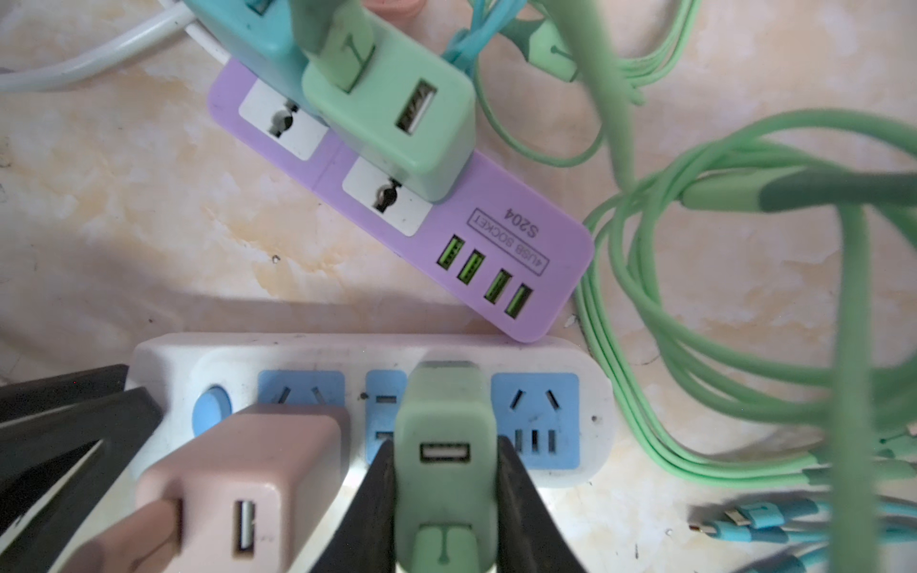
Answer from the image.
If the photo were cut vertically halfway between the white power strip near (179, 365) and the green plug near (332, 30), would the white power strip near (179, 365) be on the left or right piece?
A: left B: right
A
If I tell someone standing where the camera is to look left of the white power strip near (179, 365) to find the mint-green plastic usb charger plug near (444, 422), is that correct advice?
A: yes B: no
B
Of the statements the mint-green plastic usb charger plug near (444, 422) is nearer or the white power strip near (179, 365) is nearer, regarding closeness to the lens, which one is an error?
A: the white power strip is nearer B: the mint-green plastic usb charger plug is nearer
A
